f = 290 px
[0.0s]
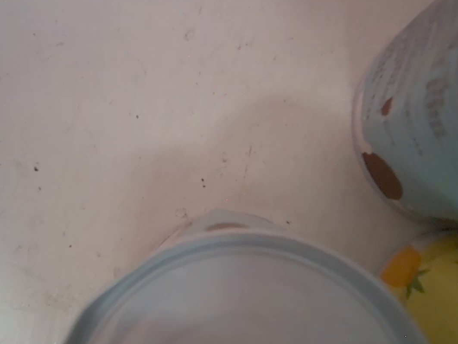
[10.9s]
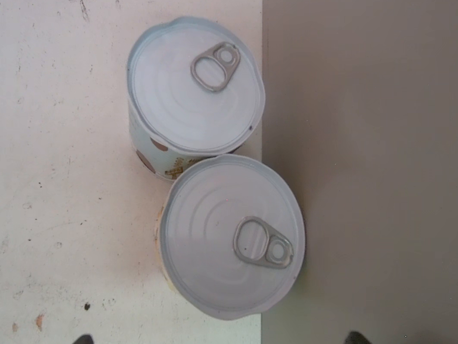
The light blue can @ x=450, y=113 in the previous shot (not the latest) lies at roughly 7.2 cm from the camera.
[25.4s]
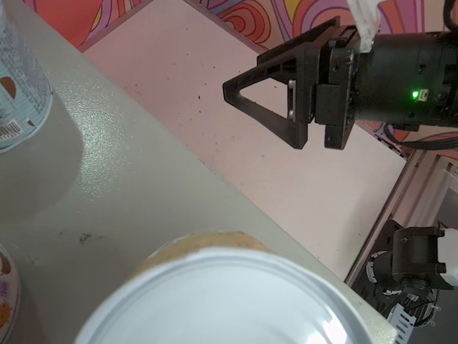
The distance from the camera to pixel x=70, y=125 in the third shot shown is 18.8 cm.
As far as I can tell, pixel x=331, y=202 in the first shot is 11.4 cm from the camera.
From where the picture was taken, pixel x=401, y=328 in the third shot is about 51.1 cm away.
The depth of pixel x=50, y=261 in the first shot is 10.8 cm.
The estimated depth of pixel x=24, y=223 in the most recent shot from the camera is 15.9 cm.
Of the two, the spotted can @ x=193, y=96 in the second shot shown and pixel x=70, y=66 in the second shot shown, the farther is pixel x=70, y=66 in the second shot shown.
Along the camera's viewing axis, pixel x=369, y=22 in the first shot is 11.9 cm out.
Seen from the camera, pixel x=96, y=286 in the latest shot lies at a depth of 15.2 cm.
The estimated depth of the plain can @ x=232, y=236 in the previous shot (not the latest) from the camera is 14.2 cm.
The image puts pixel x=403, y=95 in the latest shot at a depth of 19.9 cm.
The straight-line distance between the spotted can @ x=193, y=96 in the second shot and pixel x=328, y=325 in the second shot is 12.3 cm.
